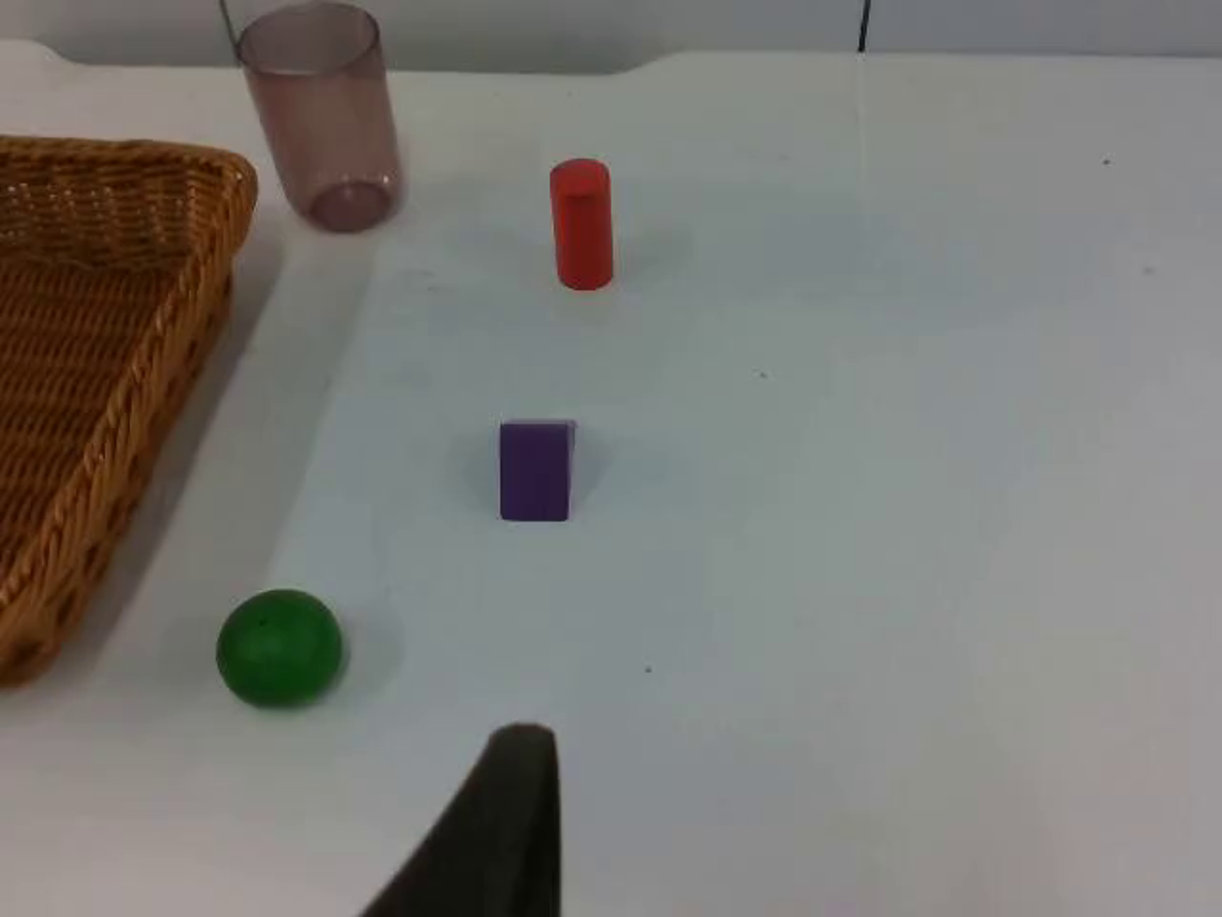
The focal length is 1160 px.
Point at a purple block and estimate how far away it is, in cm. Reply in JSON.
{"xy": [537, 447], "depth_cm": 48.4}
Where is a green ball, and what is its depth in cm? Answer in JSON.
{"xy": [281, 640], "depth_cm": 41.9}
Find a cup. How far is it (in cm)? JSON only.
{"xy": [312, 56], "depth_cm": 61.2}
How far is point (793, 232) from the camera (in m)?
0.626
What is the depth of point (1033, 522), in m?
0.490
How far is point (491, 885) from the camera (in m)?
0.083
